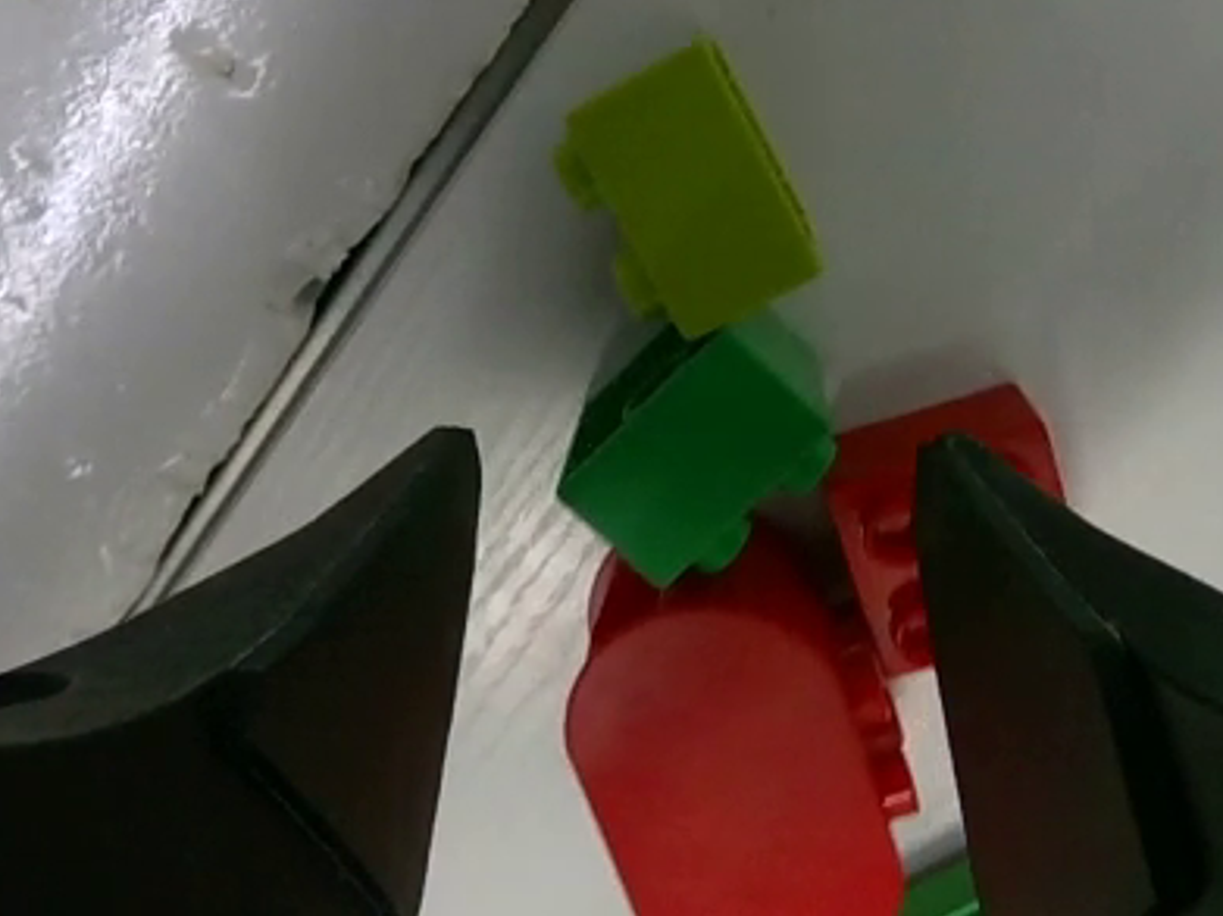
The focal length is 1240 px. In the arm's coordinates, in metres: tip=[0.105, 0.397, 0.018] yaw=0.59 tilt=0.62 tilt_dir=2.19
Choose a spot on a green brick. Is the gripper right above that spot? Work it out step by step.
Green brick: pixel (667, 148)
Going straight down, the gripper lands at: (691, 449)
Offset right in the picture ≈ -0.002 m
Offset up in the picture ≈ 0.038 m
Picture right, in the arm's axes = (cos(yaw), sin(yaw)) = (cos(0.59), sin(0.59)) = (0.831, 0.556)
Picture up, in the arm's axes = (-sin(yaw), cos(yaw)) = (-0.556, 0.831)
Move = offset right × picture right + offset up × picture up = -0.002 × (0.831, 0.556) + 0.038 × (-0.556, 0.831) = (-0.023, 0.030) m
New position = tip + move = (0.105, 0.397) + (-0.023, 0.030) = (0.082, 0.427) m
Length of the move = √((-0.023)² + 0.030²) = 0.038 m
Lined up (within 0.02 m)? 0.038 ≥ 0.02, so no
